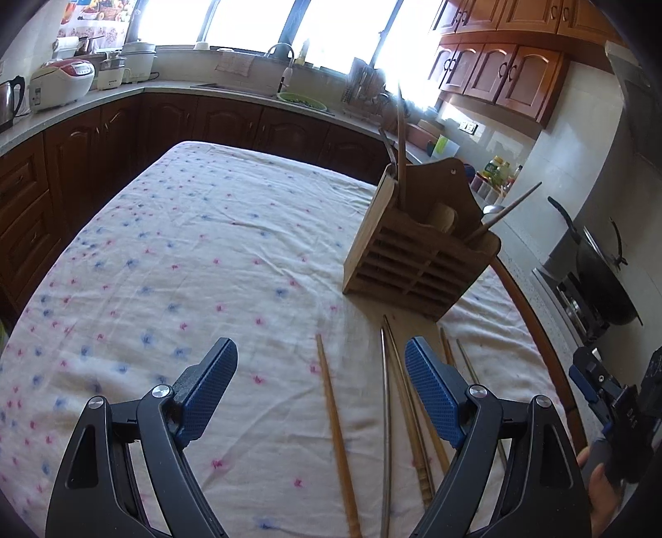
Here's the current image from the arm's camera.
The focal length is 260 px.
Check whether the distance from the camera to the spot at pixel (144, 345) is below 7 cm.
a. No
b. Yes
a. No
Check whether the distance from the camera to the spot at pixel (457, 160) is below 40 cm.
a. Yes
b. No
a. Yes
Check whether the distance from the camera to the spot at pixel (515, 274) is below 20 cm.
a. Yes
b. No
b. No
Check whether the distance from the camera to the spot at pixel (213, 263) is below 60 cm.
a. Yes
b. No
a. Yes
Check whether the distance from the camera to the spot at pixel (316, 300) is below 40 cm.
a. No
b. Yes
b. Yes
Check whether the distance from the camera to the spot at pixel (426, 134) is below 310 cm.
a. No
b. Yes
b. Yes
